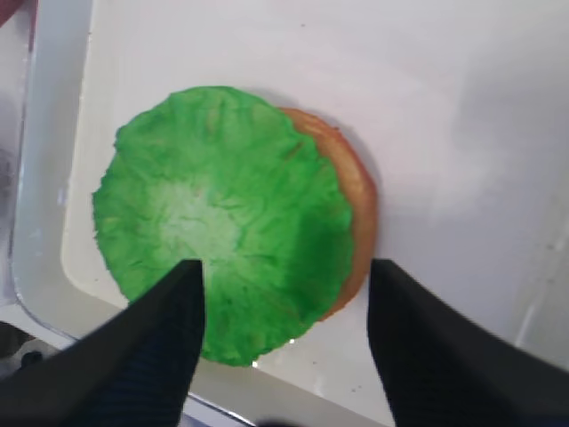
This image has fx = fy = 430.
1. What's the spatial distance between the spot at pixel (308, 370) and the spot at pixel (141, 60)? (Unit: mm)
169 millimeters
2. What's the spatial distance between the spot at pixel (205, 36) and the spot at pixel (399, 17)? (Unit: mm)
86 millimeters
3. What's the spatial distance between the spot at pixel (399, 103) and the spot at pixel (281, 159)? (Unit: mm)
52 millimeters
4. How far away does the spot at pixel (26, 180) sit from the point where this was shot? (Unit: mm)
217 millimeters
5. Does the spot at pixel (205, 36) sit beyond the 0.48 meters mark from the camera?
nope
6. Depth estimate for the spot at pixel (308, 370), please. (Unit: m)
0.21 meters
